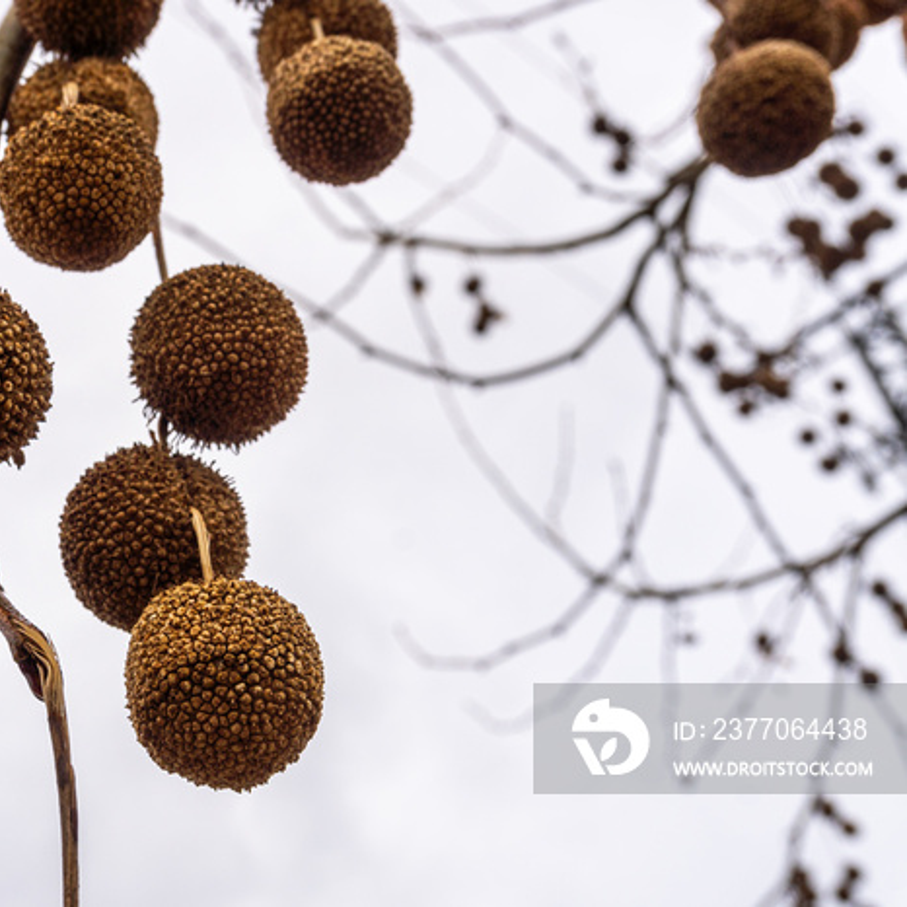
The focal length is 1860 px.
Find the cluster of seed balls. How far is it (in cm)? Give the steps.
Position in the image: (154, 557)
Opposite edges: (193, 269), (205, 783)
Span in pixels = sqrt((205 - 193)^2 + (783 - 269)^2) = 514 px
Actual span: about 6.7 cm
Depth = focal length * actual span / span in pixels = 1860 * 6.7 / 514 = 24.2 cm
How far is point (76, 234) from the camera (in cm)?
24.7
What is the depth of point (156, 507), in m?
0.241
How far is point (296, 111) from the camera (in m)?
0.273
